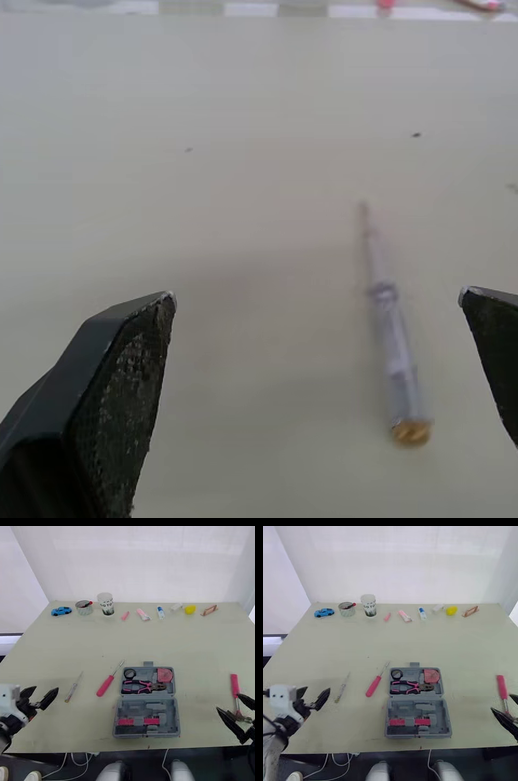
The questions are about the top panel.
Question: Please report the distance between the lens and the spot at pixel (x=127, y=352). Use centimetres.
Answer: About 7.5 centimetres

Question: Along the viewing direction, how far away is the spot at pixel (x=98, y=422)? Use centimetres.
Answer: About 6.4 centimetres

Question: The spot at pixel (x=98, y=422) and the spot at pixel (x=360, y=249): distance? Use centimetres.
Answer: About 13.8 centimetres

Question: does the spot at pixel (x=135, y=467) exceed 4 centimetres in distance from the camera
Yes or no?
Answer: Yes

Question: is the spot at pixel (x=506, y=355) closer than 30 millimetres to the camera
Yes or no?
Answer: No

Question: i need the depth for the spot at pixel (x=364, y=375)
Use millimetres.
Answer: About 139 millimetres

